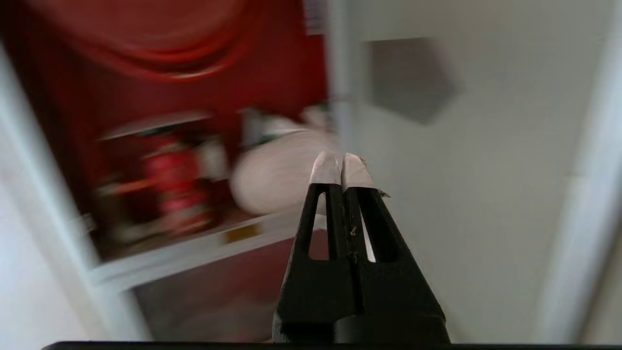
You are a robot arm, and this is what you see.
### Which is closer: the surface at [56, 312], the surface at [440, 77]?
Should be the surface at [440, 77].

### Tell me the distance between the camera and the surface at [140, 96]. Measure in millimeters.
It's about 726 millimeters away.

### How far back from the lens is the surface at [229, 295] in millimeters?
815 millimeters, roughly.

### Give me the range from the camera to the surface at [124, 201]. Measure in millimeters.
The camera is 745 millimeters from the surface at [124, 201].

### Is the surface at [260, 180] more distant from the camera than 480 millimeters? True or false?
true

### How far from the camera would you say the surface at [6, 294] is in millimeters?
About 805 millimeters.

### Straight-line distance, the surface at [140, 96] to the surface at [440, 77] in millimeters?
I get 662 millimeters.

